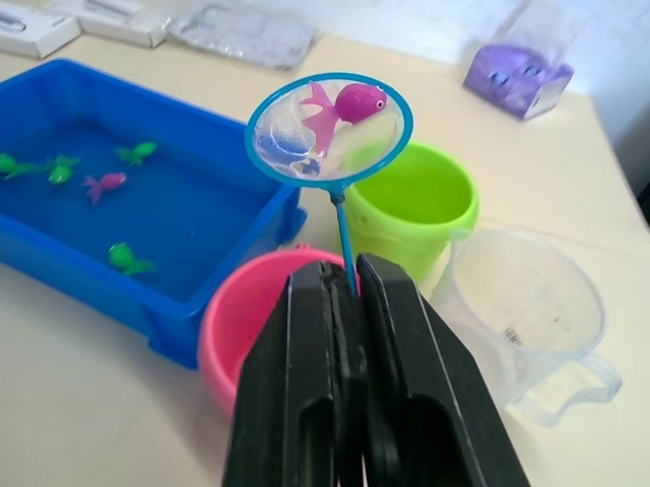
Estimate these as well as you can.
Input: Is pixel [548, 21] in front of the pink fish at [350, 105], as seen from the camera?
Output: no
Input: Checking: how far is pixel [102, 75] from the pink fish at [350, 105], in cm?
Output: approximately 32.0 centimeters
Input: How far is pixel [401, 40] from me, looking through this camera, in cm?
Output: approximately 66.9 centimeters
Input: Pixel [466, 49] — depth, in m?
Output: approximately 0.656 meters
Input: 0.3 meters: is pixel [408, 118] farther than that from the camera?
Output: no
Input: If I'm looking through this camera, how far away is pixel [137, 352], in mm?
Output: approximately 266 millimeters
